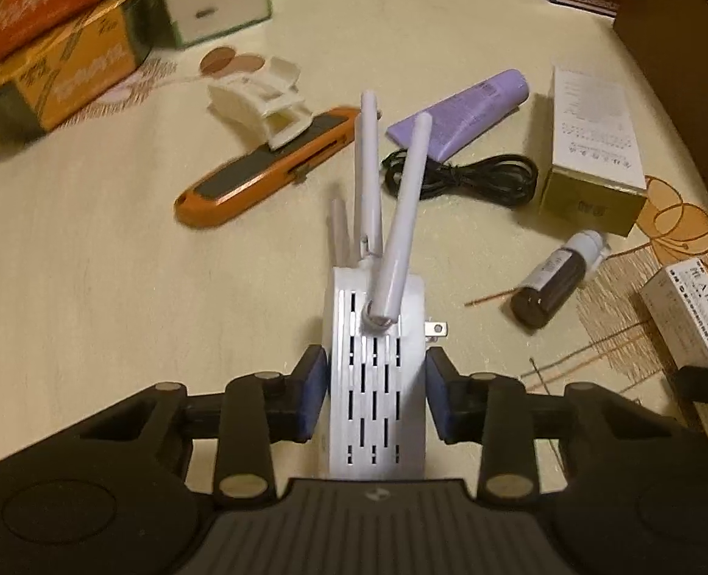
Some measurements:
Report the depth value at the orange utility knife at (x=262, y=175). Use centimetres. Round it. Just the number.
26
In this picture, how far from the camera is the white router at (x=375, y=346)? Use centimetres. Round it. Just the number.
14
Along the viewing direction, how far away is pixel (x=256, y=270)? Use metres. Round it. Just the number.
0.25
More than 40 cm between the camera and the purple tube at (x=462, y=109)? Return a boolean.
False
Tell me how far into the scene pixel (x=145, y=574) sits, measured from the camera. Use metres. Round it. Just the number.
0.04
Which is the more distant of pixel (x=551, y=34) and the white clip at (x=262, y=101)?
pixel (x=551, y=34)
